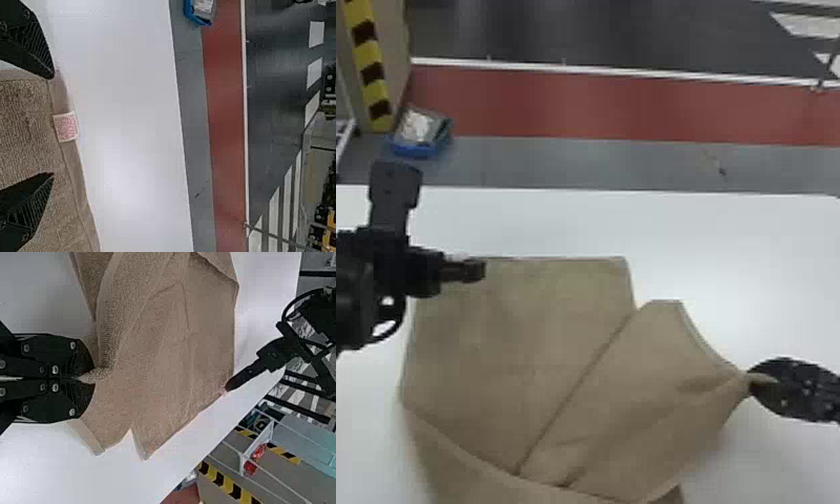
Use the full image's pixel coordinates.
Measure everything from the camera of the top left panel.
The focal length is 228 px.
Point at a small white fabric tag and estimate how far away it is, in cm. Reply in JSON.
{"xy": [65, 126], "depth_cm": 21.6}
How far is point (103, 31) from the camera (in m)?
0.248
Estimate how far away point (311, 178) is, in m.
6.143
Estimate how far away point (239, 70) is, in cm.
246.3
